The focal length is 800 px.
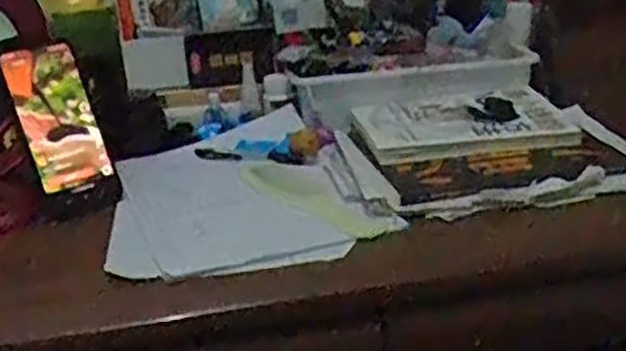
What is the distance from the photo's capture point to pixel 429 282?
704 mm

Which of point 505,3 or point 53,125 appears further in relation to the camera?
point 505,3

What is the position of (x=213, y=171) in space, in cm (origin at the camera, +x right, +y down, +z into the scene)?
(-10.3, -0.4, 83.9)

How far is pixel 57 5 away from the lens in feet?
3.324

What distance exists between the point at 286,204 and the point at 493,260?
0.653 ft

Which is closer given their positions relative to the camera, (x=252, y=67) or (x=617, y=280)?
(x=617, y=280)

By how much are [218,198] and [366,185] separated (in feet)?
0.464

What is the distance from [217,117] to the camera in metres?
0.956

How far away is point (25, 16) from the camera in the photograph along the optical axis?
0.755 meters

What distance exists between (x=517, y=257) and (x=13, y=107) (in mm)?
487

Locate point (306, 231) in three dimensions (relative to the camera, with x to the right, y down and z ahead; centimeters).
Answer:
(-0.5, 4.8, 68.3)

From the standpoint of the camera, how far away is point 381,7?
958 mm

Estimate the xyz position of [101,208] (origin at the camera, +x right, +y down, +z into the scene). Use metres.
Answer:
(-0.201, 0.032, 0.773)

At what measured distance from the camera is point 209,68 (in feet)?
3.135

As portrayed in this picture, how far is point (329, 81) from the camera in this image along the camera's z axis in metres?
0.915

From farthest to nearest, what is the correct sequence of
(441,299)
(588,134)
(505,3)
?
(505,3) → (588,134) → (441,299)

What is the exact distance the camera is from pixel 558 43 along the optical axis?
1081 mm

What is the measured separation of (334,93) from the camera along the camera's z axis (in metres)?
0.910

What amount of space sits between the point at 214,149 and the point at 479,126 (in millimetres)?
288

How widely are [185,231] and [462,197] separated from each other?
0.803ft

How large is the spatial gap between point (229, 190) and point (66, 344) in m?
0.205

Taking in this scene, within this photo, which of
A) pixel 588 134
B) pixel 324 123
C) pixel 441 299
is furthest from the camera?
pixel 324 123

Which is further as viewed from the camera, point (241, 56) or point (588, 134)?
point (241, 56)
